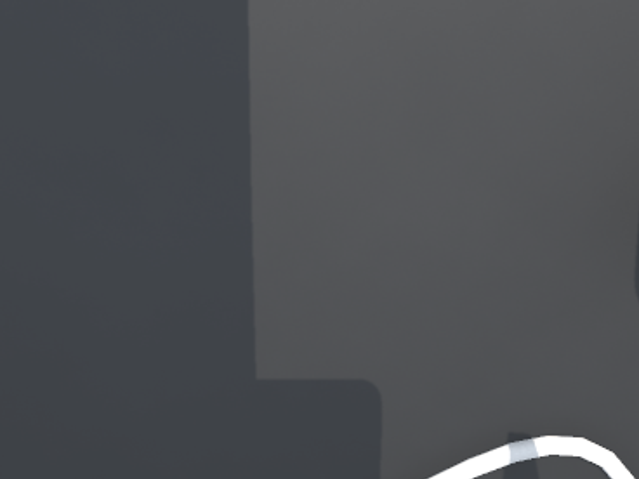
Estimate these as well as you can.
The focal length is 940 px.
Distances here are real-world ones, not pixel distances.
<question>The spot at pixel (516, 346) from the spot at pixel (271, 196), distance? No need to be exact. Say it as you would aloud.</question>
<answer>Seventy-five millimetres</answer>
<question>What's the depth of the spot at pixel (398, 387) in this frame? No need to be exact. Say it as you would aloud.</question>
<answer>Two hundred fifty-one millimetres</answer>
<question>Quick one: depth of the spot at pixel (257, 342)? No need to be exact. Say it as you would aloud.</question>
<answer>Two hundred forty-four millimetres</answer>
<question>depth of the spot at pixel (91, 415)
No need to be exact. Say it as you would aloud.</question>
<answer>Two hundred fifty-six millimetres</answer>
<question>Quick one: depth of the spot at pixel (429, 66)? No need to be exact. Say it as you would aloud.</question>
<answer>Two hundred seven millimetres</answer>
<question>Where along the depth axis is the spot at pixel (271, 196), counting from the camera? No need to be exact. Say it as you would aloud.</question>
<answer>Two hundred twenty-three millimetres</answer>
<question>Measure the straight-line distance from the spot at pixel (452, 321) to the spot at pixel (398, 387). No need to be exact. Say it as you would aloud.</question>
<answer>Twenty-four millimetres</answer>
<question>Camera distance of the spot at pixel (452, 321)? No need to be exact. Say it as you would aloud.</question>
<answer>Two hundred forty millimetres</answer>
